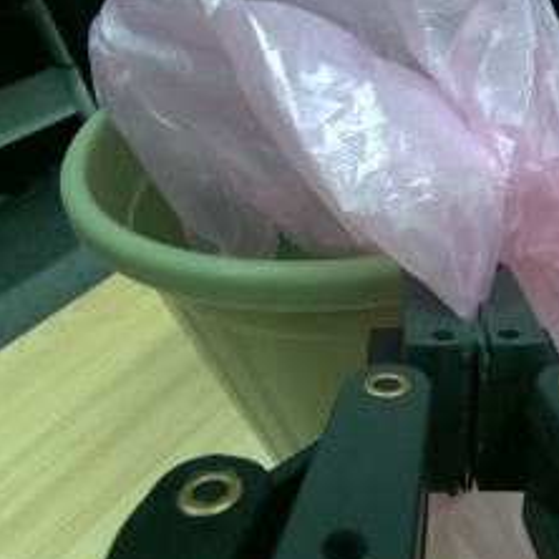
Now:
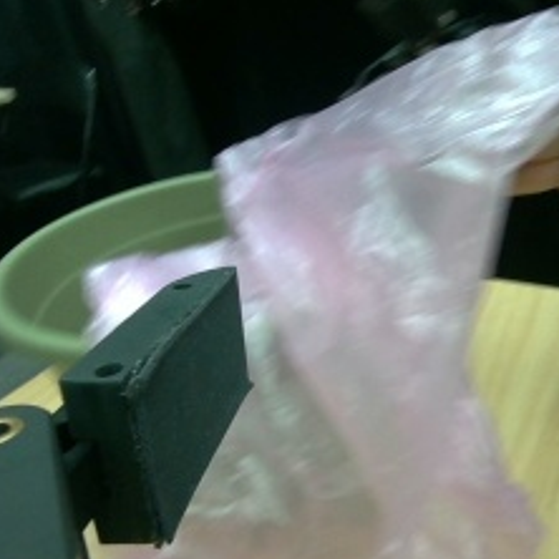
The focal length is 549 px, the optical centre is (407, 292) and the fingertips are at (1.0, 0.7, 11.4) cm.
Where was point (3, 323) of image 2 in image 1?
[91, 219]
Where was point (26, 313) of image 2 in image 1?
[111, 212]
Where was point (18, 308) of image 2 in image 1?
[101, 205]
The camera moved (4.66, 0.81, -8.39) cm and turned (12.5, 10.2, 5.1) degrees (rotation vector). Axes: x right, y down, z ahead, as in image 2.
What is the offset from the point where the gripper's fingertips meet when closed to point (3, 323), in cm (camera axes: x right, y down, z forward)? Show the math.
Match in image 1: (91, 219)
Lens distortion: small
Corrected for the turn = (91, 219) rotated by (-12.5, -10.2, -5.1) degrees = (-56, 375)
Disparity in x = -56 − 3 = -59 px
Pixels from centre = -56 − 407 = -463 px
Depth = (focal length × move right − pixels from centre × move ahead) ÷ disparity = (549 × 4.66 − (-463) × (-8.39)) ÷ (-59) = (2558.34 − 3884.57) ÷ (-59) = -1326.23 ÷ (-59) = 22.5 cm
Right of the camera ≈ -16.8 cm
Down from the camera ≈ 1.3 cm
From the fingertips = (right, down, depth) − fingertips = (-16.8, 1.3, 22.5) − (1.0, 0.7, 11.4) = (-17.8, 0.6, 11.1) cm
If I closed now, would that point be between the fingertips? no
